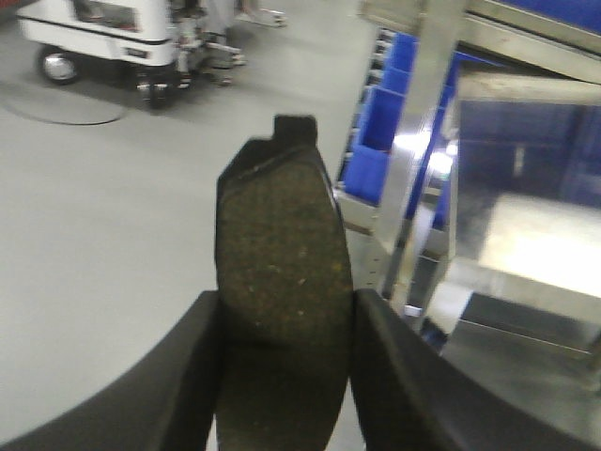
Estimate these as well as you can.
Find the depth of point x=135, y=149. Answer in feet. Roughly is fine. Answer in a sentence.
=> The distance between the lens and point x=135, y=149 is 6 feet.
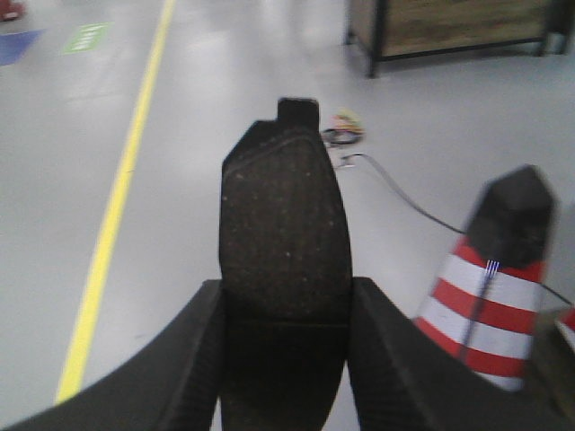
Find the depth of point x=160, y=140. Answer in feet. Roughly is fine. Answer in a sentence.
=> The distance between the lens and point x=160, y=140 is 8 feet.
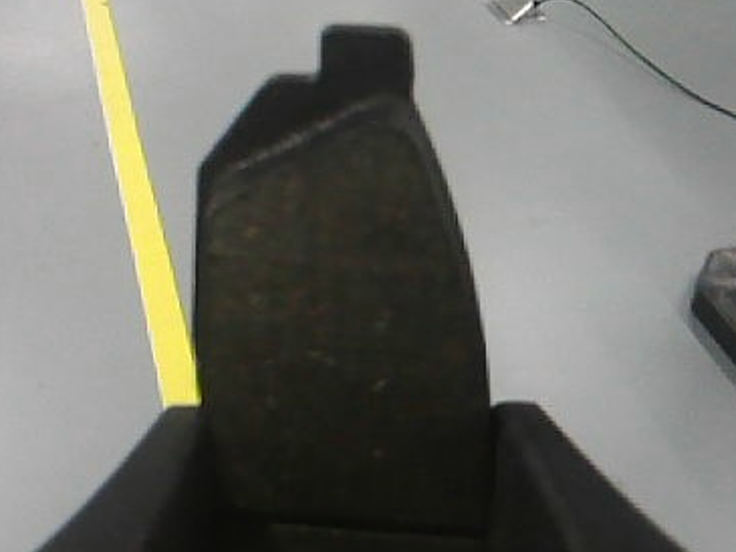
Find the depth of point x=601, y=387. Answer in feet. Roughly is fine. Answer in a sentence.
=> The distance between the lens and point x=601, y=387 is 5 feet.
